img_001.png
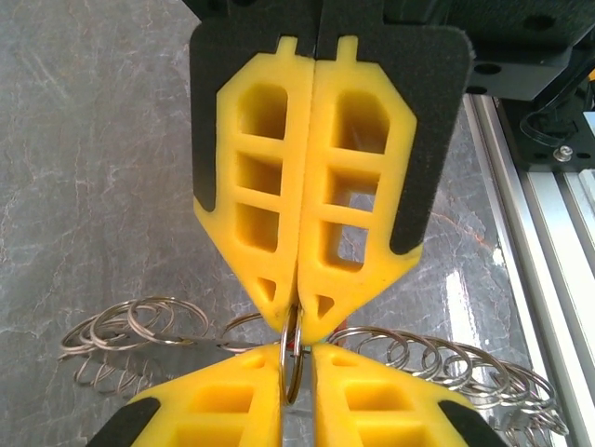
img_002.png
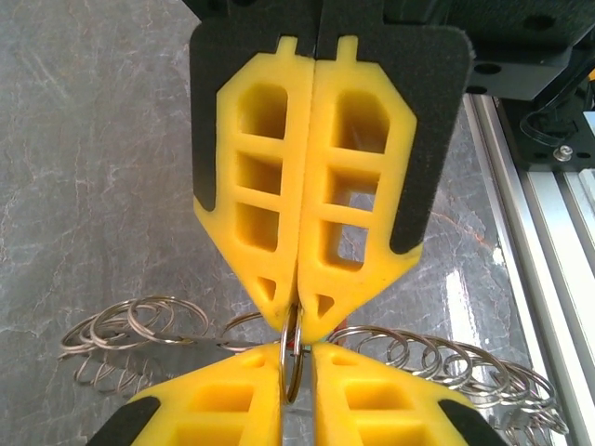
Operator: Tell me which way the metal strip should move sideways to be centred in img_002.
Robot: left
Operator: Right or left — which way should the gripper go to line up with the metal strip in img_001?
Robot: right
